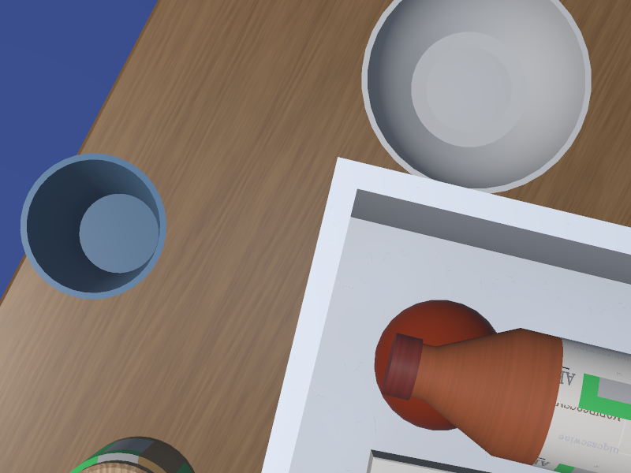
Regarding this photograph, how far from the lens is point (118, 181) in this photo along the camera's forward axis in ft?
2.507

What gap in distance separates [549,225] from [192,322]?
0.274 meters

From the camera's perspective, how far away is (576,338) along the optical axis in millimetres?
800

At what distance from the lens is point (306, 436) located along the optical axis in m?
0.798

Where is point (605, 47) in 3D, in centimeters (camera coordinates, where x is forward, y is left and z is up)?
(80.8, -15.6, 10.2)

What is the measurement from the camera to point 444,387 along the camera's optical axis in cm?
69.6

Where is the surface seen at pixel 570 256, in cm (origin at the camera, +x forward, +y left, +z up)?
(68.6, -11.7, -0.9)

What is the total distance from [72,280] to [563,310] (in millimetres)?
261

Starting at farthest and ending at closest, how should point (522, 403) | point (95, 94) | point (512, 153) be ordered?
1. point (95, 94)
2. point (512, 153)
3. point (522, 403)

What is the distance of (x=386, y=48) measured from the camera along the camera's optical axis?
0.784 metres

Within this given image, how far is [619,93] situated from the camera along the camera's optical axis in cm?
80.7

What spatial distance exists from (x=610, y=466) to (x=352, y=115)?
0.238 m

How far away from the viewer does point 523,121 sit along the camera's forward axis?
0.800 metres

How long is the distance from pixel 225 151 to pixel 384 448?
0.180 meters

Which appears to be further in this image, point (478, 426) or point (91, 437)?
point (91, 437)

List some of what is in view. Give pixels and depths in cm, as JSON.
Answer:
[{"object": "bottle", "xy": [524, 396], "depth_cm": 68.1}]

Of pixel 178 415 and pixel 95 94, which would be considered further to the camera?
pixel 95 94

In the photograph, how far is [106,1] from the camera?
1699 millimetres
